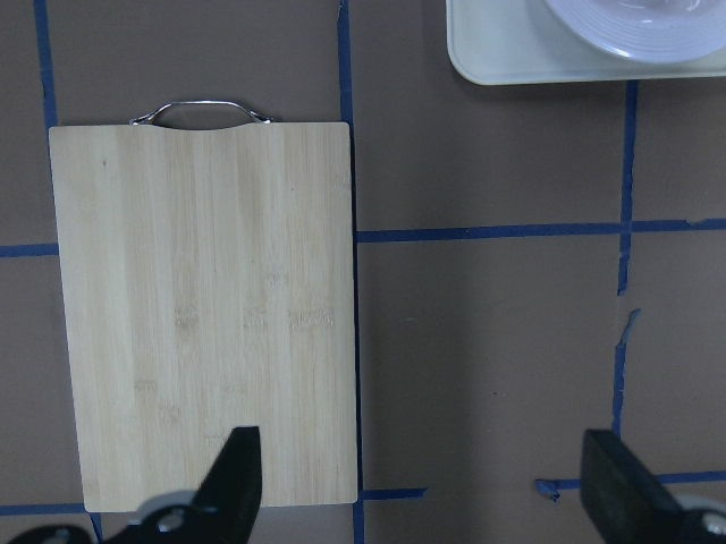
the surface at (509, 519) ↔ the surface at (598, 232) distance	10.9 inches.
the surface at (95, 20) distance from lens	16.3 inches.
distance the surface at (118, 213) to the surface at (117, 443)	7.9 inches.
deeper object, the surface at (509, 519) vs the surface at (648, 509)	The surface at (509, 519).
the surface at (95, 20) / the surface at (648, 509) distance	18.9 inches.
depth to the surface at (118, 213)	16.8 inches.
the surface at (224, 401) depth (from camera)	17.8 inches.
